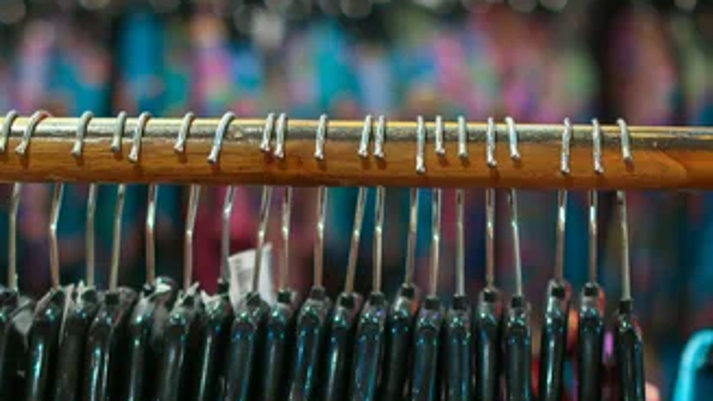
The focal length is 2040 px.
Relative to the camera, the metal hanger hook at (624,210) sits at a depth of 109 cm.
